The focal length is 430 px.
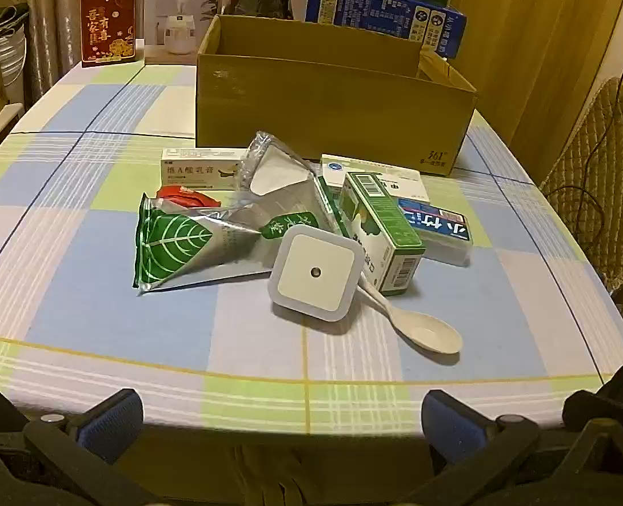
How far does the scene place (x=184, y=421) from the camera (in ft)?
0.823

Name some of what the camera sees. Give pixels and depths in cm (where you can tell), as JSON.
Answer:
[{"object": "green-and-white carton", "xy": [382, 228], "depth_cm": 34.7}, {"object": "open cardboard box", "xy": [332, 103], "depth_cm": 46.3}, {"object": "white spoon", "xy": [423, 329], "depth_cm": 33.3}, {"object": "green-leaf foil pouch", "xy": [171, 246], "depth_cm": 32.7}, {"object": "blue-labelled clear case", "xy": [443, 232]}, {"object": "checked tablecloth", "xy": [63, 280], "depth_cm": 31.6}]

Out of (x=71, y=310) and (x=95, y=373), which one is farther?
(x=71, y=310)

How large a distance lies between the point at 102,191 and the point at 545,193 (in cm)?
108.7

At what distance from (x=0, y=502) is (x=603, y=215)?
1.105 metres

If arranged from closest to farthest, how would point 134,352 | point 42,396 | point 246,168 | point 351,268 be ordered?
point 42,396
point 134,352
point 351,268
point 246,168

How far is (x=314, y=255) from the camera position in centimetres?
32.1

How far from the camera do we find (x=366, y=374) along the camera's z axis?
302 millimetres

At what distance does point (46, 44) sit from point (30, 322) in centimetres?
166.0

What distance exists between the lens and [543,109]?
39.42 inches

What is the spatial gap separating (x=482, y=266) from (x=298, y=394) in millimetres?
251

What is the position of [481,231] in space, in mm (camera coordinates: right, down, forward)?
(199, -28, 472)

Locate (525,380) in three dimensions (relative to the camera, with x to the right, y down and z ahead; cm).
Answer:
(18.5, 10.4, 32.1)

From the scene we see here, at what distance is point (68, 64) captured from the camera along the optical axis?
1.470 m

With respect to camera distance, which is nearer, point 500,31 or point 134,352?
point 134,352

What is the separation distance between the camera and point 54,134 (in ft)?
1.607

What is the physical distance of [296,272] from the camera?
0.321 meters

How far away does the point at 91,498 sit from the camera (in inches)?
2.27
